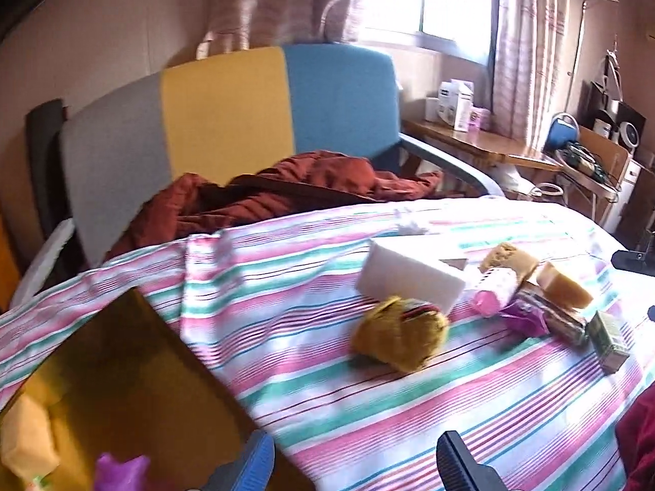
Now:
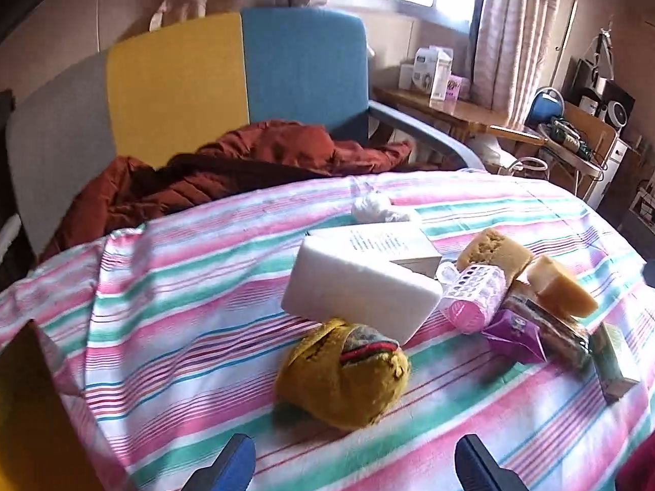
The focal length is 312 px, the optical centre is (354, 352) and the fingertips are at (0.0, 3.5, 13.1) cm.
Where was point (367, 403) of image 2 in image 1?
[420, 345]
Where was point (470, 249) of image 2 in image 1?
[489, 257]
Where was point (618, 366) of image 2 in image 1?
[611, 344]
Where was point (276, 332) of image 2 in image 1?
[348, 310]
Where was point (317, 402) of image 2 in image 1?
[383, 349]
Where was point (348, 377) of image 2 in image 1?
[407, 327]
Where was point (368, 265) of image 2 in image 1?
[419, 259]
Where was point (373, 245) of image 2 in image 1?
[419, 249]
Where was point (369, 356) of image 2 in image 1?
[422, 313]
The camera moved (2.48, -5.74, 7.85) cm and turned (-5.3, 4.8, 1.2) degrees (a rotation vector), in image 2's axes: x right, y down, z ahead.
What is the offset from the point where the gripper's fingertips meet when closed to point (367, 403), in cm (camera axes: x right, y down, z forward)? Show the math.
Match in image 1: (420, 345)
Lens distortion: small
With the camera's turn undone = (420, 345) rotated by (5.3, -4.8, -1.2) degrees = (393, 315)
Shift in y = 315 − 403 = -88 px
Pixels from centre = 315 − 352 = -37 px
Depth = (focal length × move down − pixels from centre × move ahead) ÷ shift = (312 × (-5.74) − (-37) × 7.85) ÷ (-88) = (-1790.88 − (-290.45)) ÷ (-88) = -1500.43 ÷ (-88) = 17.1 cm
Right of the camera = (x − centre x) × depth ÷ focal length = (367 − 354) × 17.1 ÷ 312 = 0.7 cm
Down from the camera = (y − centre y) × depth ÷ focal length = (403 − 352) × 17.1 ÷ 312 = 2.8 cm
From the fingertips = (right, down, depth) − fingertips = (0.7, 2.8, 17.1) − (0.0, 3.5, 13.1) = (0.7, -0.7, 4.0) cm
Between the fingers? no
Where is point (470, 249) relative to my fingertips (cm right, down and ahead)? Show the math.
Match in image 1: (489, 257)
Lens distortion: too large to triangulate
Depth ≈ 28.9 cm
Right of the camera ≈ 11.7 cm
Down from the camera ≈ -10.5 cm
From the fingertips = (right, down, depth) − fingertips = (11.7, -10.5, 28.9) − (0.0, 3.5, 13.1) = (11.7, -14.0, 15.8) cm
Between the fingers? no
